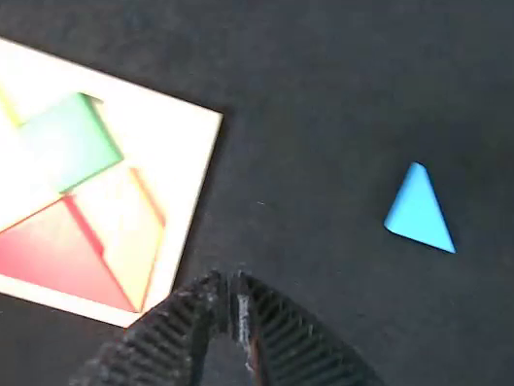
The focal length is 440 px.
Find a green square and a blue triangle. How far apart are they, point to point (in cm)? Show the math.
Green square: at (72, 145), depth ≈ 21.0 cm
Blue triangle: at (415, 218), depth ≈ 21.5 cm
Offset across the image ≈ 16.8 cm
Depth offset = 21.5 - 21.0 = 0.5 cm
Distance = sqrt(offset across the image^2 + depth offset^2) = sqrt(16.8^2 + 0.5^2) = 16.8 cm
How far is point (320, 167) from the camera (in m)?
0.217
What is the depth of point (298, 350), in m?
0.098
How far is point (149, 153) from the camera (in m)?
0.212
